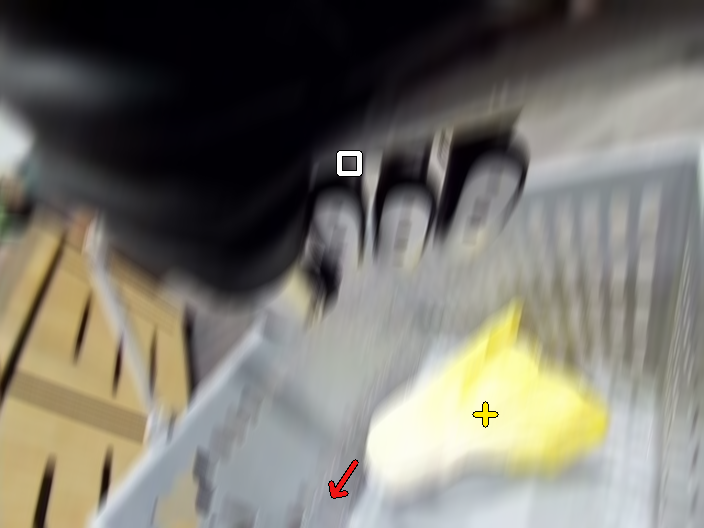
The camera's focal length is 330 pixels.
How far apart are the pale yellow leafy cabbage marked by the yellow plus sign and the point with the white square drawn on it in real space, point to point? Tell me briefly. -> Close to 23.8 cm.
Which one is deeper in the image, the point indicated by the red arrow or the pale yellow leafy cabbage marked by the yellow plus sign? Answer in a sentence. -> The point indicated by the red arrow is the more distant one.
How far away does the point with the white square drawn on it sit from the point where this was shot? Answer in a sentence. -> It's roughly 6.7 cm from the lens.
